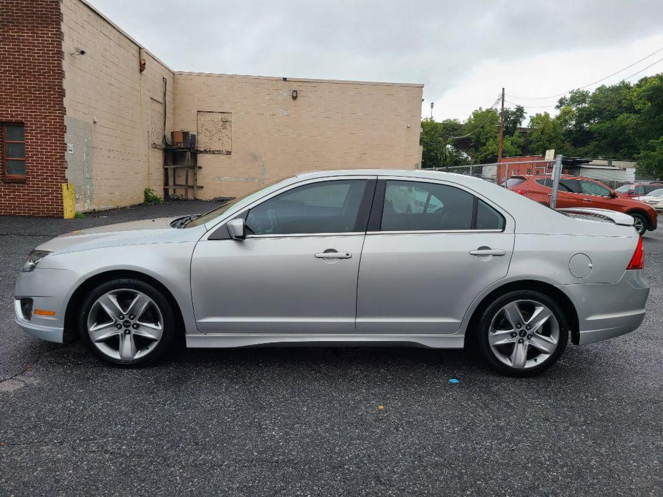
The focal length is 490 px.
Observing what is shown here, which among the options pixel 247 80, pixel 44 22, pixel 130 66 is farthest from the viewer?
pixel 247 80

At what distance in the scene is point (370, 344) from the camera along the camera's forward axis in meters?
3.68

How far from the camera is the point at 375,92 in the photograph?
74.9 feet

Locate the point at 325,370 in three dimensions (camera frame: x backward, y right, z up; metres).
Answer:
(-3.85, -0.05, -0.96)

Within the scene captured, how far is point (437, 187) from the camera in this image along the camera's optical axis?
3.83m

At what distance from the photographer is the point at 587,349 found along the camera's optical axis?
454 centimetres

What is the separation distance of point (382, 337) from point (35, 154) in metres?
12.5

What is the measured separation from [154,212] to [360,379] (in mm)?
13980

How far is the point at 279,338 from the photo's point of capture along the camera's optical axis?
364cm

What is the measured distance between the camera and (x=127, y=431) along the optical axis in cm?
287

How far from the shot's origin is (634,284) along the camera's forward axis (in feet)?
12.3

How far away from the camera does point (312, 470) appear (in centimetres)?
255

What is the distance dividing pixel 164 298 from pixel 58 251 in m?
0.90

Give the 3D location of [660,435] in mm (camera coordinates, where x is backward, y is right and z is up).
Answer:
(-3010, 2026, -1151)

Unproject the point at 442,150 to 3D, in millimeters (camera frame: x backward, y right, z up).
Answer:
(-73250, 16571, 14641)

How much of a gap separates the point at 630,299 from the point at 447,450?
6.72 ft

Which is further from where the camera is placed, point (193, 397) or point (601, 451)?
point (193, 397)

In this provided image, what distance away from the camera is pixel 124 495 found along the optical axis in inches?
91.0

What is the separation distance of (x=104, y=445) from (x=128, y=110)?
16.8 metres

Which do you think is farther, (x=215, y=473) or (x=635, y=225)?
(x=635, y=225)

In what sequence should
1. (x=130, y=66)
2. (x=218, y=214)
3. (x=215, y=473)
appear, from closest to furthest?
(x=215, y=473)
(x=218, y=214)
(x=130, y=66)

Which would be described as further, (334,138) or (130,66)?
(334,138)

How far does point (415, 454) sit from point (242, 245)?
184cm
